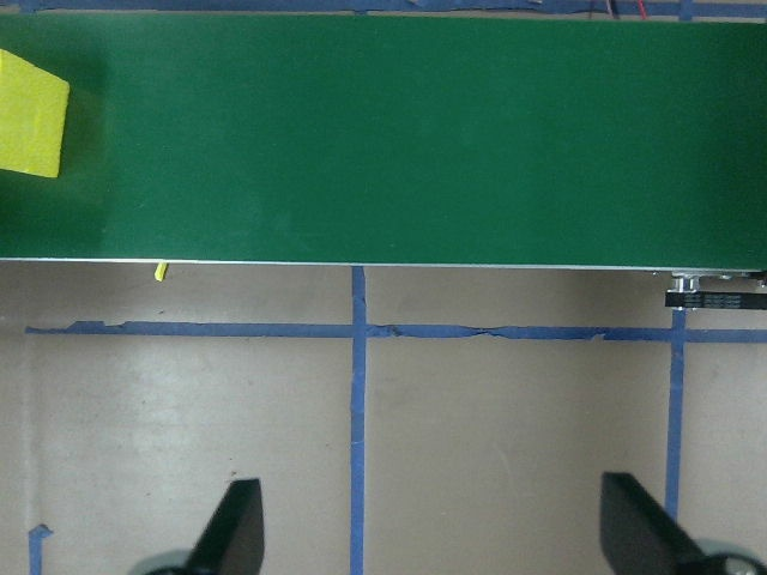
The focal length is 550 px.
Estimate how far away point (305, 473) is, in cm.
42.3
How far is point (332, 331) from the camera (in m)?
0.416
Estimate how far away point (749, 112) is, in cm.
33.3
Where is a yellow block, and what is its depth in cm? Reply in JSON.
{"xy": [32, 96], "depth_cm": 31.1}
